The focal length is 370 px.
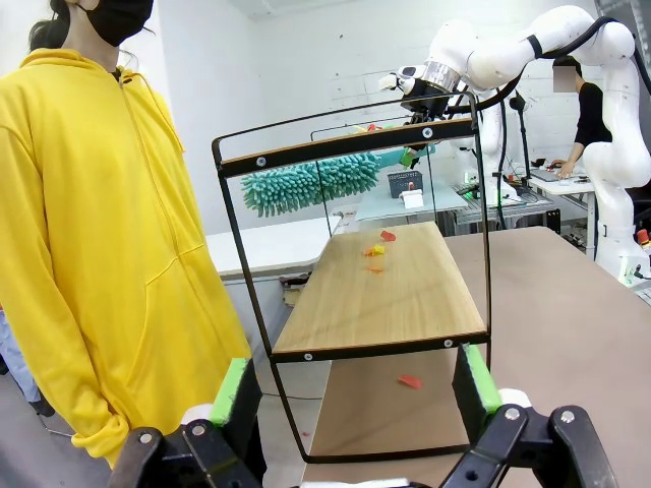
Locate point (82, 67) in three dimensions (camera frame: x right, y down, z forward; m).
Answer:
(-0.377, -0.295, 0.407)

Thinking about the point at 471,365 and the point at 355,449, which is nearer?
the point at 471,365

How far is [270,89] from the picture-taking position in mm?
3188

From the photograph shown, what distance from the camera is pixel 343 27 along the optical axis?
9.637 ft

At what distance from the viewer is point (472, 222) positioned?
189.1 centimetres

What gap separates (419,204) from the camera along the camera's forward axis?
192.8 centimetres

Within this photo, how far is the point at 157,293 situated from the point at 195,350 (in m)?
0.114

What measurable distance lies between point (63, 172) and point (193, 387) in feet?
1.215

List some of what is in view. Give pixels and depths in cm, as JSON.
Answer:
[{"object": "shelf", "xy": [387, 295], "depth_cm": 40.6}]

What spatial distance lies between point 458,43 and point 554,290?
0.530 meters

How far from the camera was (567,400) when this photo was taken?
0.376 m

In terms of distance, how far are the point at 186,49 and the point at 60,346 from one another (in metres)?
2.100

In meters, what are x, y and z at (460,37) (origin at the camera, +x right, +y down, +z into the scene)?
(0.256, -0.454, 0.611)

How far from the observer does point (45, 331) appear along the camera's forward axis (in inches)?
13.96

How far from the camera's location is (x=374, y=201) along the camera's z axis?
2.162m

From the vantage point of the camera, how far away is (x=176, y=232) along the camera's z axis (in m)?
0.571

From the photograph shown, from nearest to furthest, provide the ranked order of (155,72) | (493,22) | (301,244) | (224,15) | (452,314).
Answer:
(452,314) → (301,244) → (155,72) → (224,15) → (493,22)

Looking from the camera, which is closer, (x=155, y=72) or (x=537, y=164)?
(x=155, y=72)
